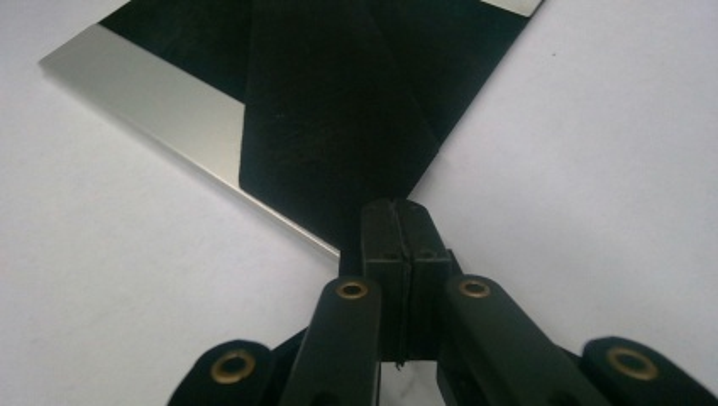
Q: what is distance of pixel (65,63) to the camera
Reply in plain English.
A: I'd estimate 157 millimetres.
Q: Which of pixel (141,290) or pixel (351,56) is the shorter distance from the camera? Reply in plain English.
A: That's pixel (141,290).
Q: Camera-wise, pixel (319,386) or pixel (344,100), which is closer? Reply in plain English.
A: The nearer one is pixel (319,386).
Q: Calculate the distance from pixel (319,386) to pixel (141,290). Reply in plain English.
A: My estimate is 89 millimetres.
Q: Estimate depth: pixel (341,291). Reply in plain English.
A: I'd estimate 69 millimetres.
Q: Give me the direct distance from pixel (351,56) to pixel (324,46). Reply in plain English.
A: Roughly 14 millimetres.
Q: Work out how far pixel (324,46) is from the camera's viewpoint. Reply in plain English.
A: About 153 millimetres from the camera.
